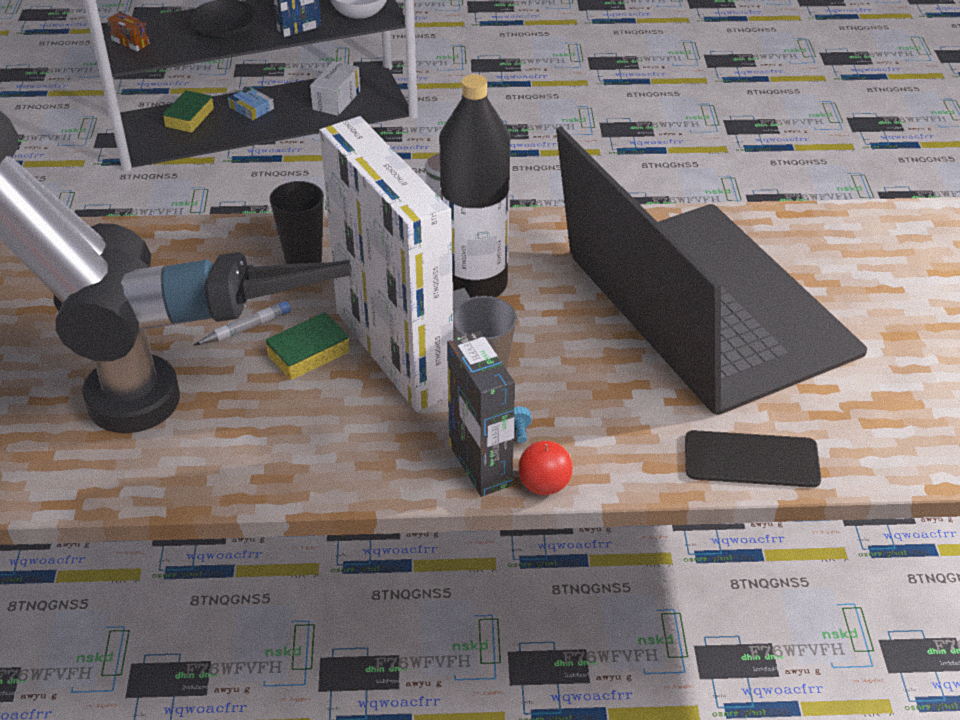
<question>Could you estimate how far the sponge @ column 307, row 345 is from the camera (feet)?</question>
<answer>Close to 5.6 feet.</answer>
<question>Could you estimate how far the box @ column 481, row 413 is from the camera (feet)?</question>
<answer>Close to 4.8 feet.</answer>
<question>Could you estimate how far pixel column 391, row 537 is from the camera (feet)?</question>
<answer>Close to 7.7 feet.</answer>
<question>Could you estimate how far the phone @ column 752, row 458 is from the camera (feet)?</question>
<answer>Close to 5.2 feet.</answer>
